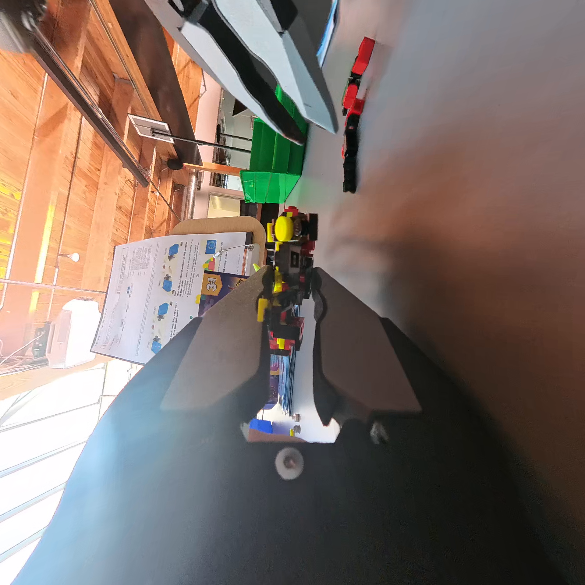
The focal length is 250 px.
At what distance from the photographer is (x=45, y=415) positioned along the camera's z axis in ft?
15.475

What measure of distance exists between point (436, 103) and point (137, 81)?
6116 mm

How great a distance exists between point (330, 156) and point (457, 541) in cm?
27.3

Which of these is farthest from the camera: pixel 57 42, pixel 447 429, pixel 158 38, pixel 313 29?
pixel 158 38

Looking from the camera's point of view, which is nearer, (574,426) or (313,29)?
(574,426)

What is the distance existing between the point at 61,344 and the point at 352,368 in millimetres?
3540

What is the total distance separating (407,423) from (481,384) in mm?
25

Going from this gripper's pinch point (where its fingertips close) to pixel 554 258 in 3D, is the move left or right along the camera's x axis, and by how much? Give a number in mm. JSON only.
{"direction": "right", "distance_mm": 58}

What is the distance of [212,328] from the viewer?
0.291 ft

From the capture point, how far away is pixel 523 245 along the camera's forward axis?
61 millimetres

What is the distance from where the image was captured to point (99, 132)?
3.451 meters

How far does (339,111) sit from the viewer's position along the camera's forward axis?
0.233 meters

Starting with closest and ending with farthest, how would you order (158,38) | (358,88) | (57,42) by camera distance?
(358,88)
(57,42)
(158,38)

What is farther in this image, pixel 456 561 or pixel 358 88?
pixel 358 88

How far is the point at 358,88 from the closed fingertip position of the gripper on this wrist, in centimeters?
15.4

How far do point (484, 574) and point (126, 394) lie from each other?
0.082m

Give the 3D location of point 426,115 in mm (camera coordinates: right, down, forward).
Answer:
(57, -74, 103)

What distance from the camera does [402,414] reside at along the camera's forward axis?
0.063 metres

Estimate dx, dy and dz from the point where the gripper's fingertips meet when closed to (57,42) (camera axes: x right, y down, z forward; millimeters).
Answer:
(-2869, -3029, 2840)

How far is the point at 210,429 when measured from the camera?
0.203 ft

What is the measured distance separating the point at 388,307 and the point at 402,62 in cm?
12.8

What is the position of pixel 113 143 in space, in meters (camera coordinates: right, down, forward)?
(-2.727, -2.273, 3.733)

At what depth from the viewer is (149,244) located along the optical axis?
0.583 m

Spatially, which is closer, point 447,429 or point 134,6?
point 447,429

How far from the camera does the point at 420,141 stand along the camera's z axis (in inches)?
4.16

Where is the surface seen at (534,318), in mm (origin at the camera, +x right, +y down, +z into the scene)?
(56, 6, 57)

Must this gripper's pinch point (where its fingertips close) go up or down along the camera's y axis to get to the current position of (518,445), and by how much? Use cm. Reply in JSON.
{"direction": "down", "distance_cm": 5.1}
